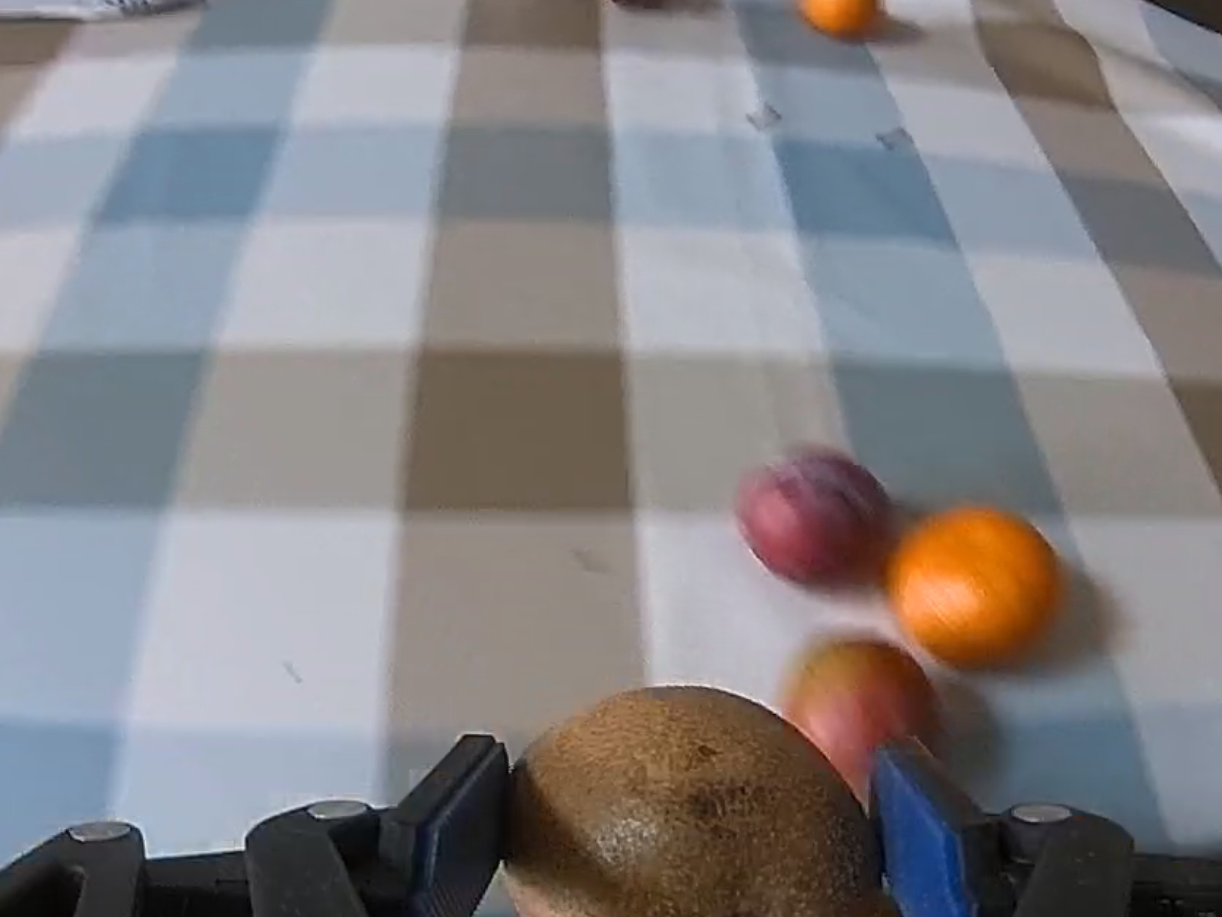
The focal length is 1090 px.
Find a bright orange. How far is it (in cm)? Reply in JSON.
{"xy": [978, 578], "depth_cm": 25.1}
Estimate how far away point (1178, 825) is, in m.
0.250
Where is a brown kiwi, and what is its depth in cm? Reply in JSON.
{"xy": [686, 856], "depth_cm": 13.0}
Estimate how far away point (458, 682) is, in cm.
24.9
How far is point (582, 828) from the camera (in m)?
0.134
